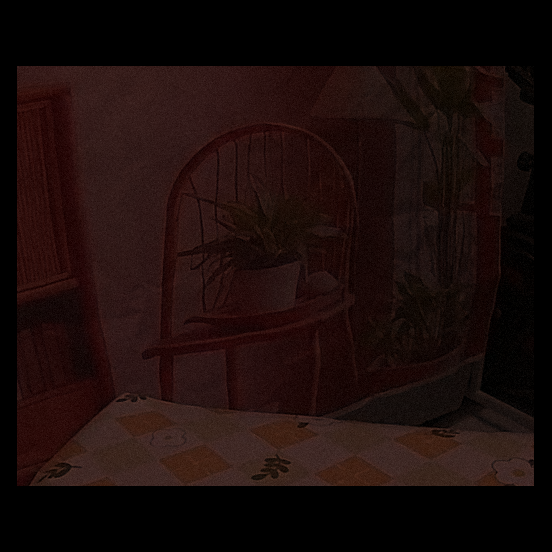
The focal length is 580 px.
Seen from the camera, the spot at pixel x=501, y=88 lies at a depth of 129.4cm.
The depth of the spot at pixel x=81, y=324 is 82.4cm.
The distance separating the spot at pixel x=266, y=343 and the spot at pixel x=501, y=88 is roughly 85.5cm.
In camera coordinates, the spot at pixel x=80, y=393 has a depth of 84.0cm.
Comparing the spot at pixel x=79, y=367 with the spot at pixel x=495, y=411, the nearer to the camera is the spot at pixel x=79, y=367.
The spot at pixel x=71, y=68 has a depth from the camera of 74.3cm.
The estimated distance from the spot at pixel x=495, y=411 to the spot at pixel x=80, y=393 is 112.5cm.
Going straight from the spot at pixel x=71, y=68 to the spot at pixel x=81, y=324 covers 37.4cm.
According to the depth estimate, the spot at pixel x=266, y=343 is 104.6cm from the camera.
